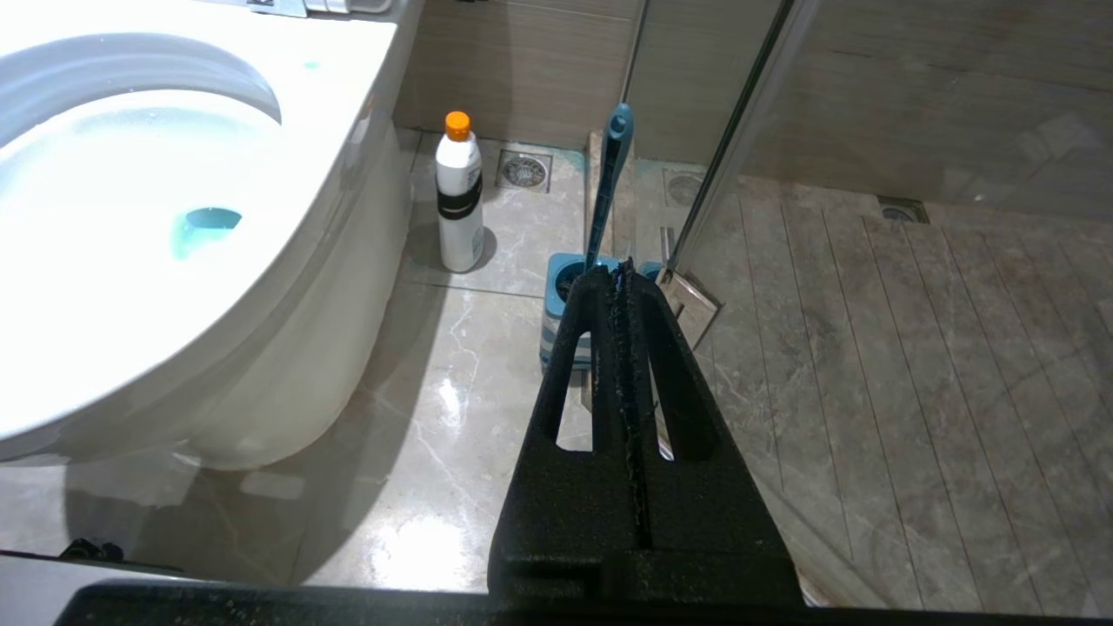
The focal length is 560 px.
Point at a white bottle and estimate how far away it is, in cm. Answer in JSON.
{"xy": [457, 150], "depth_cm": 66.2}
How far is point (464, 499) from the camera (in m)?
0.66
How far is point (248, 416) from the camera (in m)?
0.54
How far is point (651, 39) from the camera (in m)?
0.81
